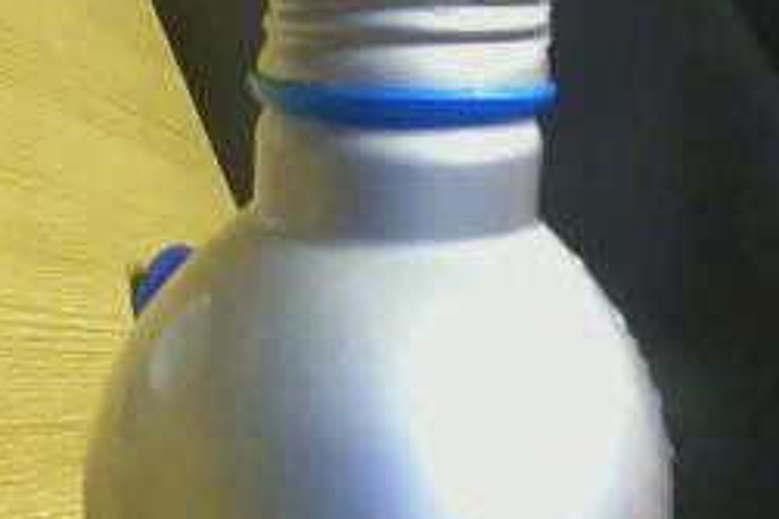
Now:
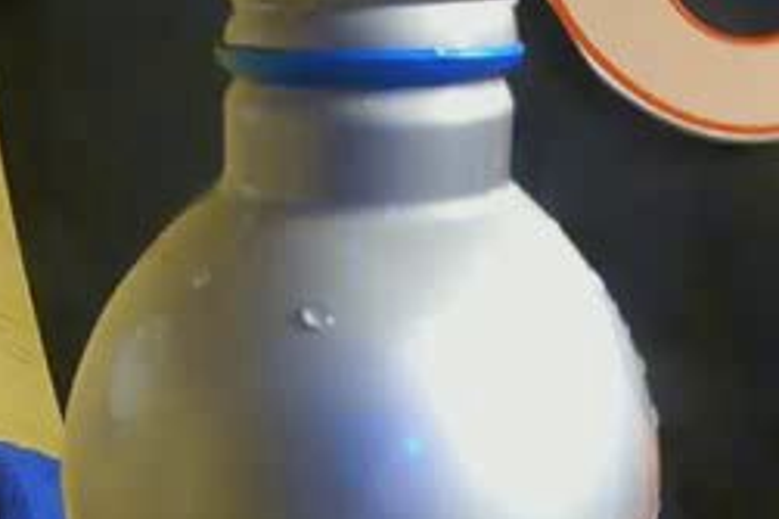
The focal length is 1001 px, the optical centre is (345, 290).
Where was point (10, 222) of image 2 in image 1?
[165, 42]
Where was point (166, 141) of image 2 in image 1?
out of view
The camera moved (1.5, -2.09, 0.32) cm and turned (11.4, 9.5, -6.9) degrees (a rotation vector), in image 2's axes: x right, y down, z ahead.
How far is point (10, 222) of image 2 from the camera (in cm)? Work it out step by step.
Same point in image 1: (165, 42)
Lens distortion: too large to triangulate
Estimated depth ≈ 61.6 cm
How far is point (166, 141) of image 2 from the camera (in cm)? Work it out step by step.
Same point in image 1: out of view, so can't triangulate
Estimated depth ≈ 59.8 cm
